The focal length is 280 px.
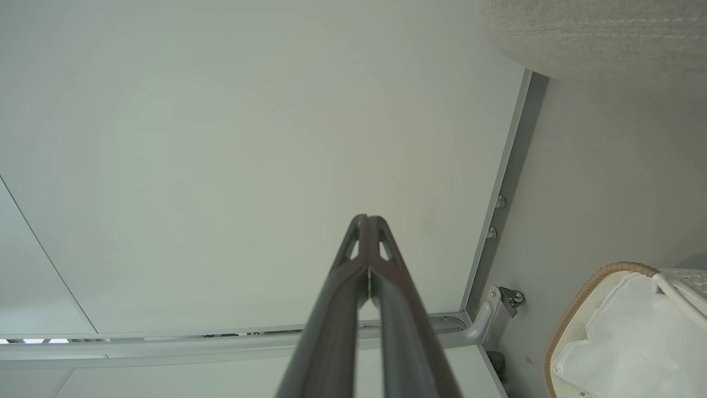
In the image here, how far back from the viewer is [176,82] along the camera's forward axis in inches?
21.78

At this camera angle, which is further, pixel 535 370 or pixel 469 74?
pixel 535 370

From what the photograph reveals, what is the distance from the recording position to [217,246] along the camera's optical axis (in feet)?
2.40

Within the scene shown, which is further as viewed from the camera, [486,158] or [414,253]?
[414,253]

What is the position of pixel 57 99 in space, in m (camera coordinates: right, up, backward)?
(-0.586, 0.197, -0.538)

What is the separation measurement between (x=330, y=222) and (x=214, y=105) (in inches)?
14.54

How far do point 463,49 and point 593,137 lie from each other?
0.30m

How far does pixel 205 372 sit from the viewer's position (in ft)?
2.46

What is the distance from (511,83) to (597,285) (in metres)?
0.43

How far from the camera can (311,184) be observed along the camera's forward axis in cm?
67.6

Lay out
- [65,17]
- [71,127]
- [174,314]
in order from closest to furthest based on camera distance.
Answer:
1. [65,17]
2. [71,127]
3. [174,314]

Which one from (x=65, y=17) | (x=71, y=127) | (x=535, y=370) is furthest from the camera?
(x=535, y=370)

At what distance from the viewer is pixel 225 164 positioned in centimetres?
63.5

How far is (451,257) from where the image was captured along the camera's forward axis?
81.5 cm

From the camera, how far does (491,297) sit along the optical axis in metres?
0.73

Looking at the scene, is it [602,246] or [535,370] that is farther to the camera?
[535,370]

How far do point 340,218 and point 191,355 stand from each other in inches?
23.17

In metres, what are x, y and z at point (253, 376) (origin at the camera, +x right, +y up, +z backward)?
(-0.265, -0.469, -0.740)

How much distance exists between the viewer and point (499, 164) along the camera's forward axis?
0.68 metres

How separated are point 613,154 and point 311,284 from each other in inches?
29.46

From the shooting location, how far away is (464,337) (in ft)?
2.59

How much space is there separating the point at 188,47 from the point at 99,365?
87.7cm

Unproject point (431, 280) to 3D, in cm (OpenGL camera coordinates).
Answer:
(23.7, -24.6, -85.2)
